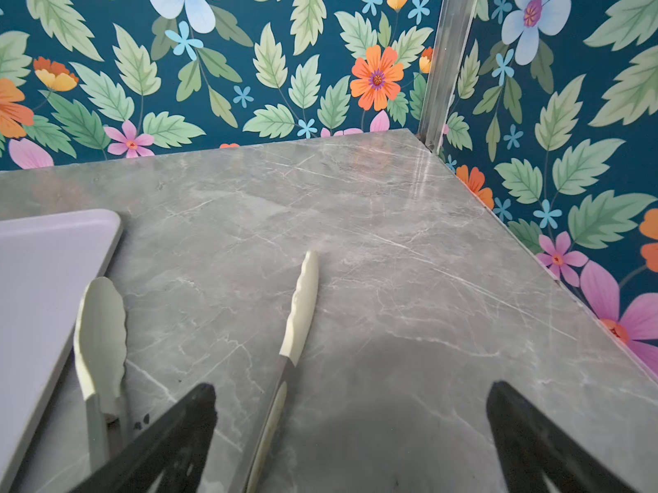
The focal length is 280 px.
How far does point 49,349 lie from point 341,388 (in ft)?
0.69

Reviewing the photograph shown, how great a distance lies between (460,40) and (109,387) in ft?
1.73

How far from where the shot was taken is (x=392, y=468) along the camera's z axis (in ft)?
0.52

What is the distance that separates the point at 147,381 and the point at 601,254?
40.7 cm

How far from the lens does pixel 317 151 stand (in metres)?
0.41

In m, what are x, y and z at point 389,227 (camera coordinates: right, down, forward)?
(0.068, -0.020, 0.298)

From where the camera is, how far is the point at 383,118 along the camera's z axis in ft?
1.52

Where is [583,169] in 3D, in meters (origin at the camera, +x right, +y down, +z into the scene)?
(0.258, -0.074, 0.259)

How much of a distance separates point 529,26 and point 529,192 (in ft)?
0.57

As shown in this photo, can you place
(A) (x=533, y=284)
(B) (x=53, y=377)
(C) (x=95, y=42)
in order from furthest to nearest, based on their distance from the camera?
(C) (x=95, y=42)
(A) (x=533, y=284)
(B) (x=53, y=377)

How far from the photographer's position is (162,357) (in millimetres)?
211

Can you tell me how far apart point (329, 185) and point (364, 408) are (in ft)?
0.81

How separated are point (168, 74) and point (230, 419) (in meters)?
0.40

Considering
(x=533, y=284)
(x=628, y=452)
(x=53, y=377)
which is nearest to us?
(x=628, y=452)

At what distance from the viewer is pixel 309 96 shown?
1.391 feet

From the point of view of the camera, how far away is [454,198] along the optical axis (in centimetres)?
32.9

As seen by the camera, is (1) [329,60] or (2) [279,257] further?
(1) [329,60]

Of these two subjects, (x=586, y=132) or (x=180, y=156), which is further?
(x=180, y=156)

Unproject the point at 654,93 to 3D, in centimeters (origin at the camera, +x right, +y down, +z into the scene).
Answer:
(26.0, -11.5, 19.6)

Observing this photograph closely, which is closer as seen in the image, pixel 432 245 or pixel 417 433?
pixel 417 433

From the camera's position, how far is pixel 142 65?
36.6 centimetres

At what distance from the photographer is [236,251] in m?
0.28

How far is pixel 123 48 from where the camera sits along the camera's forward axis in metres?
0.35
